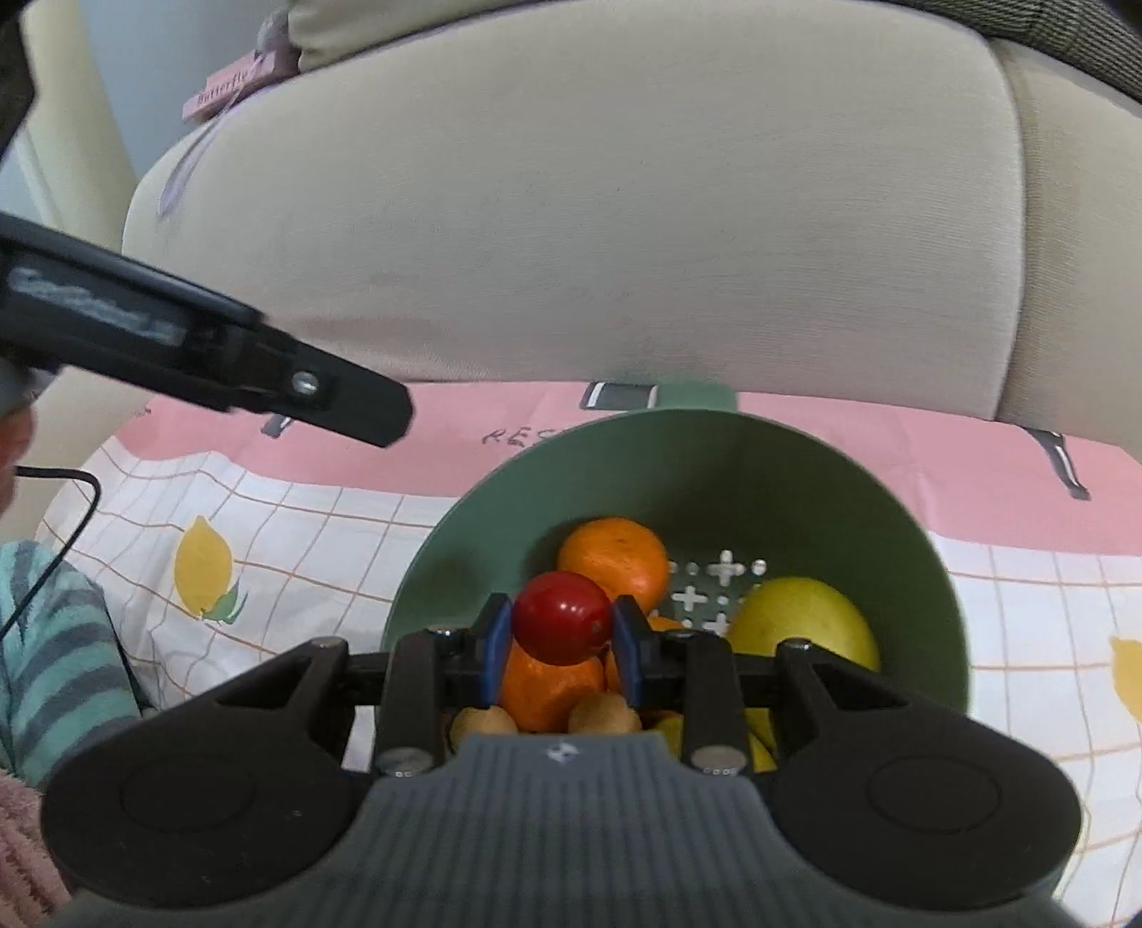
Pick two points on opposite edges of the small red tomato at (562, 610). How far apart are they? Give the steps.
Physical span ~ 2.4 cm
Endpoints: (562, 571), (562, 665)
Apparent span = 665 - 571 = 94 px
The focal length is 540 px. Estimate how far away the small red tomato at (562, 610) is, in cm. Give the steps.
Distance from the camera = focal length * physical span / apparent span = 540 * 2.4 / 94 = 13.8 cm
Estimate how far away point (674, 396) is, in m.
0.320
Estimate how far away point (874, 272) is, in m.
0.262
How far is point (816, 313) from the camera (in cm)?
28.7
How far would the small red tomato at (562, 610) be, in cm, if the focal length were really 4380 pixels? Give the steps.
Distance from the camera = focal length * physical span / apparent span = 4380 * 2.4 / 94 = 111.8 cm
